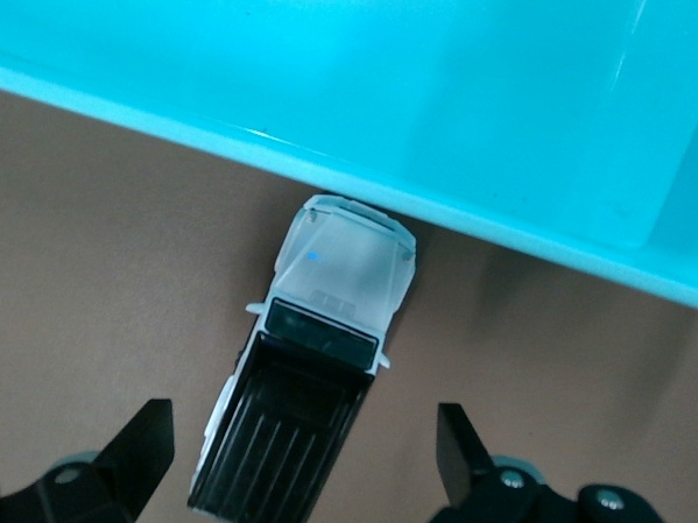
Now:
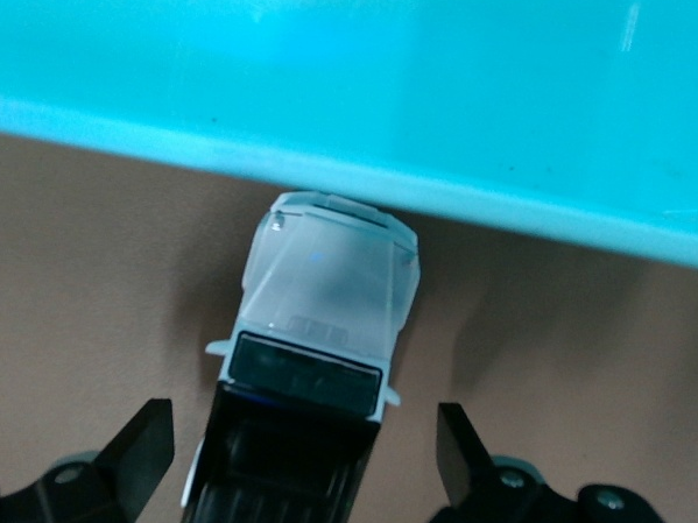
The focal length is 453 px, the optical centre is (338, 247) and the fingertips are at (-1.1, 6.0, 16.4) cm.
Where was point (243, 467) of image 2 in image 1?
[267, 397]
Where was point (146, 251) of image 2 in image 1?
[202, 225]
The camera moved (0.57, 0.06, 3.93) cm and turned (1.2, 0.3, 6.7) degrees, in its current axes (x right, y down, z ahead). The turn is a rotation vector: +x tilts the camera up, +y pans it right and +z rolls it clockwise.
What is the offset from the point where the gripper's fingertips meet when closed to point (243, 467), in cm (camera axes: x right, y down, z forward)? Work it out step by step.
Match in image 1: (267, 397)
Lens distortion: small
Corrected for the turn = (267, 397) rotated by (-1.2, -0.3, -6.7) degrees = (283, 415)
Parallax in y = 415 - 467 = -52 px
Pixels from centre = 415 - 247 = 168 px
Depth = (focal length * move down - pixels from centre * move ahead) / parallax = (453 * 0.06 - 168 * 3.93) / (-52) = (27.18 - 660.24) / (-52) = -633.06 / (-52) = 12.2 cm
Right of the camera = (x - centre x) * depth / focal length = (243 - 338) * 12.2 / 453 = -2.6 cm
Down from the camera = (y - centre y) * depth / focal length = (467 - 247) * 12.2 / 453 = 5.9 cm
From the fingertips = (right, down, depth) - fingertips = (-2.6, 5.9, 12.2) - (-1.1, 6.0, 16.4) = (-1.5, -0.1, -4.2) cm
Between the fingers? maybe
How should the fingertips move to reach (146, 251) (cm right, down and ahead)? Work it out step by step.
Match in image 1: (202, 225)
Lens distortion: small
Corrected for the turn = (202, 225) rotated by (-1.2, -0.3, -6.7) degrees = (198, 251)
Parallax in x = 198 - 146 = 52 px
Pixels from centre = 198 - 338 = -140 px
Depth = (focal length * move right - pixels from centre * move ahead) / parallax = (453 * 0.57 - (-140) * 3.93) / 52 = (258.21 - (-550.2)) / 52 = 808.41 / 52 = 15.5 cm
Right of the camera = (x - centre x) * depth / focal length = (146 - 338) * 15.5 / 453 = -6.6 cm
Down from the camera = (y - centre y) * depth / focal length = (251 - 247) * 15.5 / 453 = 0.1 cm
From the fingertips = (right, down, depth) - fingertips = (-6.6, 0.1, 15.5) - (-1.1, 6.0, 16.4) = (-5.5, -5.9, -0.9) cm
Between the fingers? no
